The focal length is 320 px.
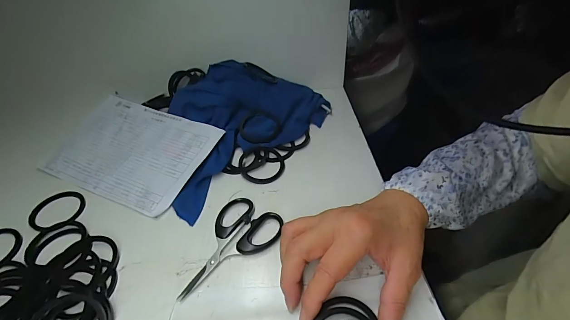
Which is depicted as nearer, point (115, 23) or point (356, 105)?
point (115, 23)

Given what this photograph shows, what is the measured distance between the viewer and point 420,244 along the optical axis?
266mm

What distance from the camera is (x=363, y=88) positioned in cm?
90.6

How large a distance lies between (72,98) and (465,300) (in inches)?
26.84

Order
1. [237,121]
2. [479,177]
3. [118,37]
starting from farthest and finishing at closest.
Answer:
[118,37] → [237,121] → [479,177]

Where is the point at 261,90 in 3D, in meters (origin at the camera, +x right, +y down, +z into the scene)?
(-0.035, -0.101, 0.460)

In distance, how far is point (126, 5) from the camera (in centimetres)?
44.7

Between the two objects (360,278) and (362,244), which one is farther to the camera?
(360,278)

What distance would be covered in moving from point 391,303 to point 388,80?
0.769m

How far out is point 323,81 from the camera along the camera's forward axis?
54.7cm

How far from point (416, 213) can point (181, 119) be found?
32.4cm

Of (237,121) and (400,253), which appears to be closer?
(400,253)

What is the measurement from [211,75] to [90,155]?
0.642 ft

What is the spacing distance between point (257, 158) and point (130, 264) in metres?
0.187

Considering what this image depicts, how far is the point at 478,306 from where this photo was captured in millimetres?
368

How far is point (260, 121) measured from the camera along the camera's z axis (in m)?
0.447

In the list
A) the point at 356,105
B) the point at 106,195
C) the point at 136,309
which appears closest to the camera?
the point at 136,309

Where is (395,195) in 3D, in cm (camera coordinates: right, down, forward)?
(10.4, 3.3, 29.7)

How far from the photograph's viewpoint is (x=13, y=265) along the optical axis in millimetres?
304

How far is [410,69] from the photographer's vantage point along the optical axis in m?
0.916

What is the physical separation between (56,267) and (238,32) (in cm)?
46.6

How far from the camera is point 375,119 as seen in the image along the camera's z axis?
3.193ft

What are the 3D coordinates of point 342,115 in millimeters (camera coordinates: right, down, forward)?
(89, -68, 488)
